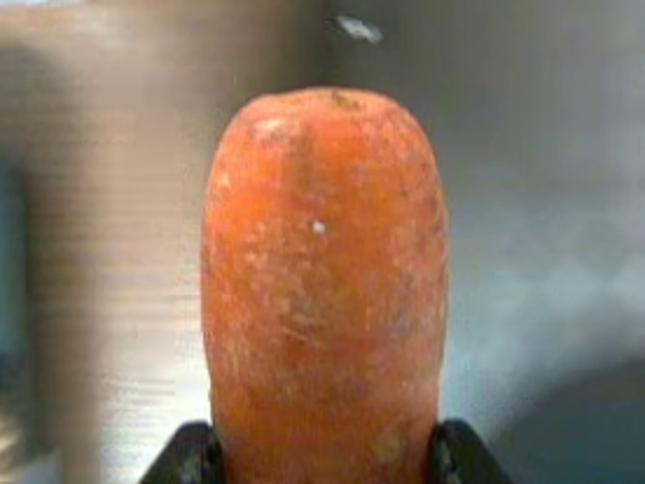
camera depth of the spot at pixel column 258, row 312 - 8cm
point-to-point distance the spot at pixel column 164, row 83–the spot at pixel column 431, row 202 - 13cm
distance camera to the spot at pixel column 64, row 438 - 20cm
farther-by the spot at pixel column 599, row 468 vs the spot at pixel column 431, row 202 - 11cm
